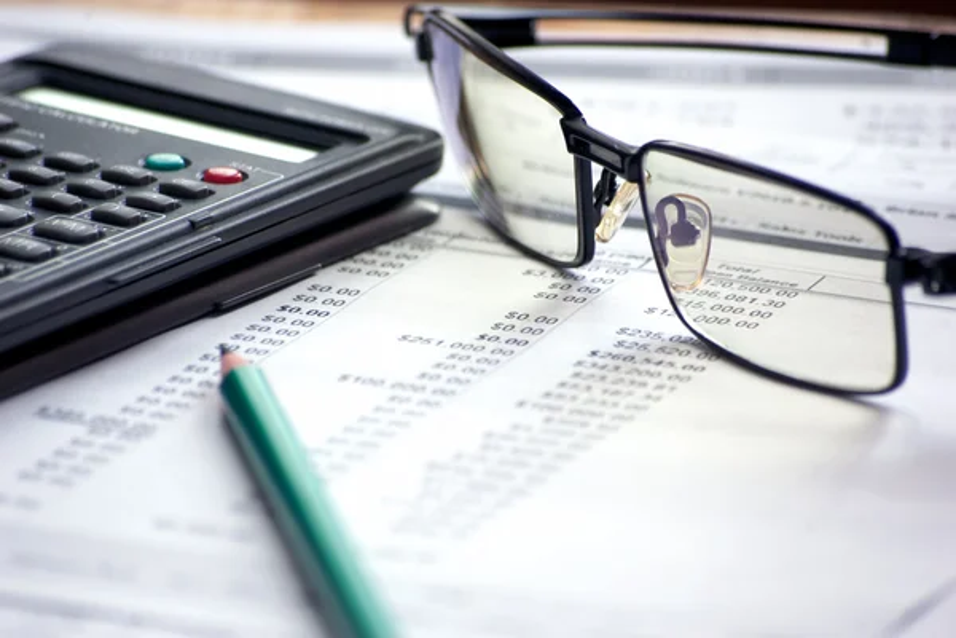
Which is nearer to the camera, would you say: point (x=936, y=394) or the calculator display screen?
Point (x=936, y=394), by the look of it.
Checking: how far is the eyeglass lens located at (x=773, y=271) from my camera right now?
Estimated at 12.9 inches.
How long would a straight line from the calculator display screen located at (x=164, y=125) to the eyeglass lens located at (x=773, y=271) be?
It comes to 4.7 inches.
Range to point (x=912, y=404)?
That's 11.5 inches.
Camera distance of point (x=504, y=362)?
Around 12.0 inches.
